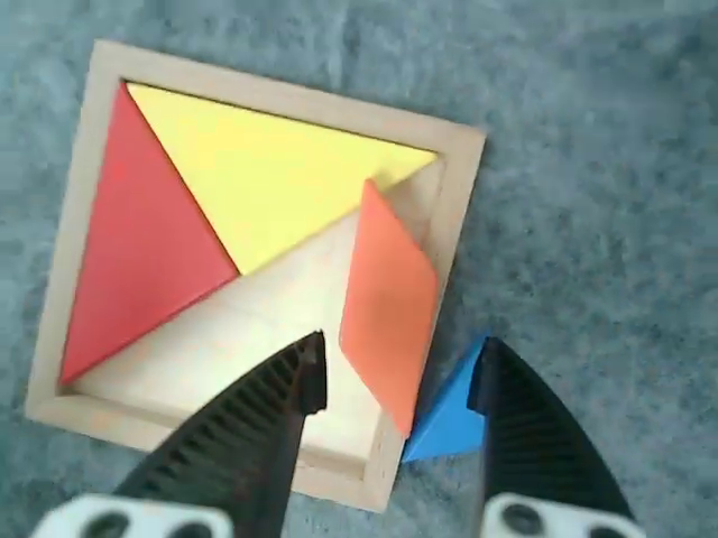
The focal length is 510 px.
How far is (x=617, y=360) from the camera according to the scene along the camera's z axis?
156 millimetres

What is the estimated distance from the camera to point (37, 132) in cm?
16.9

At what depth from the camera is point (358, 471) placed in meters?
0.16

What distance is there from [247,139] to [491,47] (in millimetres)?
78

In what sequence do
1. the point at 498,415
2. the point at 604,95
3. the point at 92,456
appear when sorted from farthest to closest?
the point at 92,456, the point at 604,95, the point at 498,415

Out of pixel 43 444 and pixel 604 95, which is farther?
pixel 43 444

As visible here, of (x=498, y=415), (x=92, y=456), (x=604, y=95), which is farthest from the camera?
(x=92, y=456)

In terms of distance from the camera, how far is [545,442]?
0.299ft

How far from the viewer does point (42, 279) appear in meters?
0.17

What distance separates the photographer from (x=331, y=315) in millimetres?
161

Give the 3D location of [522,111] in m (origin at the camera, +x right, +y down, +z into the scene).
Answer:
(0.051, -0.046, 0.153)

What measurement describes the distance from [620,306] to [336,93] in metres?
0.11

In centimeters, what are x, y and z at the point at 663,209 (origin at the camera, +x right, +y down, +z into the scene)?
(9.2, -1.6, 15.2)

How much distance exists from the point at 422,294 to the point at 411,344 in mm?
15

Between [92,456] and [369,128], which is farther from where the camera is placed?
[92,456]

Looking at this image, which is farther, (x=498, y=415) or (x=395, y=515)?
(x=395, y=515)

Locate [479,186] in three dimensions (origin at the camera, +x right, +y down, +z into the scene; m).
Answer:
(0.039, -0.024, 0.157)

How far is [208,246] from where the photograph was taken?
15.6 centimetres

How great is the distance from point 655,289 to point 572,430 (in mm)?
82

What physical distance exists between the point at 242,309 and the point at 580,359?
0.350 feet

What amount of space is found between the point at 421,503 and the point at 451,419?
33 mm

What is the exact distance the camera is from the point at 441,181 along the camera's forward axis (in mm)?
150

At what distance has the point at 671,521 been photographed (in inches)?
6.25
